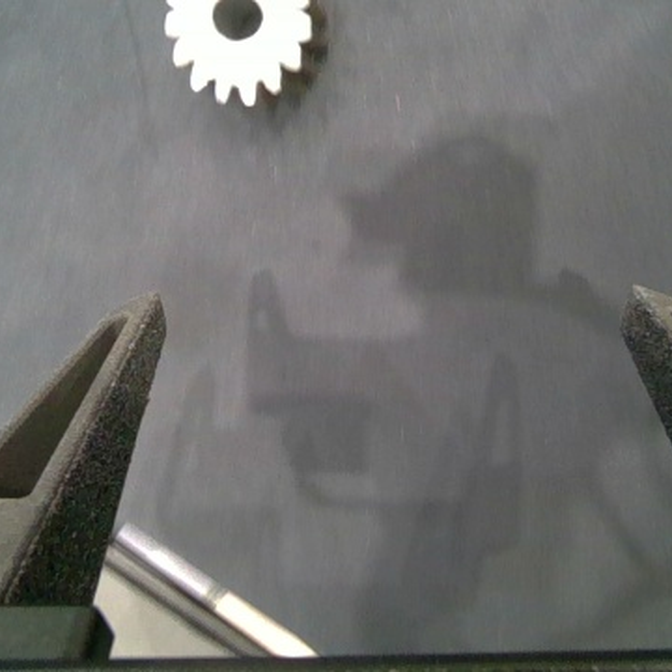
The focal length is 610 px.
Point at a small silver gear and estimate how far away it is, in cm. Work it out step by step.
Position in the image: (243, 38)
Edge pixels: (174, 53), (303, 53)
Apparent span = 303 - 174 = 129 px
Physical span ~ 3.7 cm
Depth = focal length * physical span / apparent span = 610 * 3.7 / 129 = 17.5 cm
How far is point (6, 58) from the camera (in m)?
0.207
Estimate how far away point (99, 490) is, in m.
0.090
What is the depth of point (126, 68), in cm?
20.1
